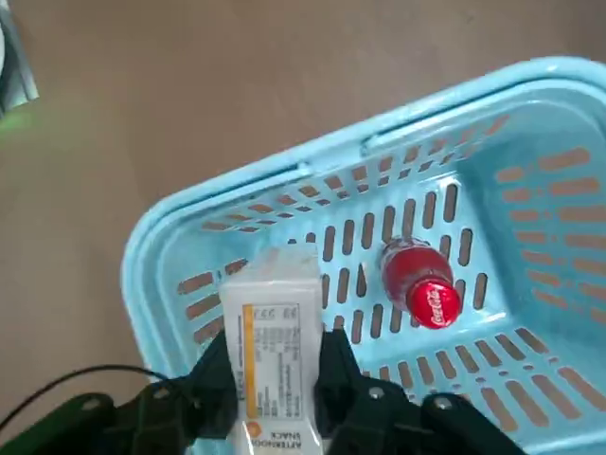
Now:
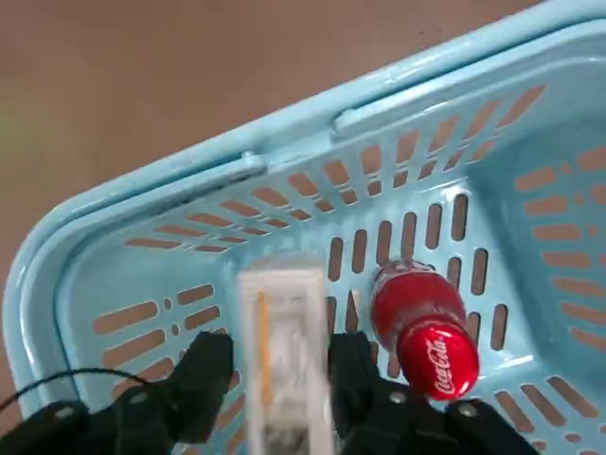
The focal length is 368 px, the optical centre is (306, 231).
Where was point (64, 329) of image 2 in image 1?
[162, 290]
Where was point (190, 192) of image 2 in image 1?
[259, 191]
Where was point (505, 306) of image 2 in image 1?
[485, 275]
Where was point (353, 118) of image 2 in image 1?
[378, 142]
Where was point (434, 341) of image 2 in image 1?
[431, 291]
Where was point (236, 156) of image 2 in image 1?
[294, 166]
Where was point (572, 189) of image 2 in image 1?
[535, 184]
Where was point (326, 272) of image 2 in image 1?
[340, 248]
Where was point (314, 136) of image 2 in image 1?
[349, 150]
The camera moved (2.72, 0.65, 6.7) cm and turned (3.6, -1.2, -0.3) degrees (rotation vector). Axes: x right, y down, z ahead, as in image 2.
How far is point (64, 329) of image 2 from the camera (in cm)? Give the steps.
In image 1: (162, 290)
Lens distortion: small
Without the rotation = (162, 290) rotated by (-3.6, 1.2, 0.3) degrees = (169, 313)
Parallax in x = 169 - 64 = 105 px
Pixels from centre = 169 - 306 = -137 px
Depth = (focal length * move right - pixels from centre * move ahead) / parallax = (368 * 2.72 - (-137) * 6.7) / 105 = (1000.96 - (-917.9)) / 105 = 1918.86 / 105 = 18.3 cm
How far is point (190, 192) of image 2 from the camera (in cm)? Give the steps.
In image 1: (259, 191)
Lens distortion: small
Without the rotation = (259, 191) rotated by (-3.6, 1.2, 0.3) degrees = (267, 214)
Parallax in x = 267 - 190 = 77 px
Pixels from centre = 267 - 306 = -39 px
Depth = (focal length * move right - pixels from centre * move ahead) / parallax = (368 * 2.72 - (-39) * 6.7) / 77 = (1000.96 - (-261.3)) / 77 = 1262.26 / 77 = 16.4 cm
